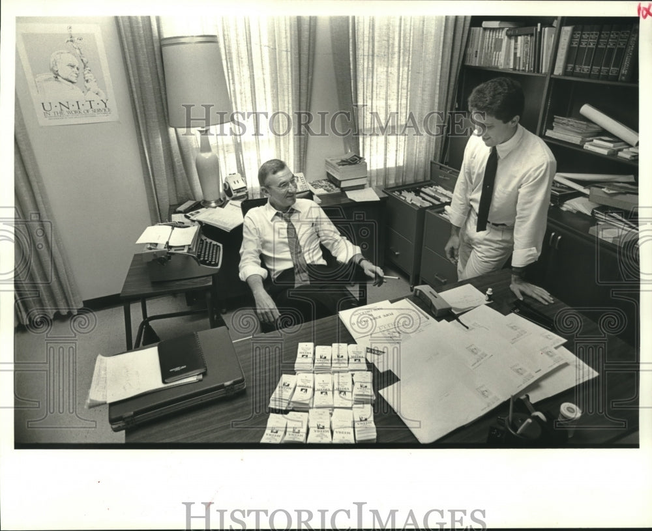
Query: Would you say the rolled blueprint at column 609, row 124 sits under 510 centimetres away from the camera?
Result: Yes
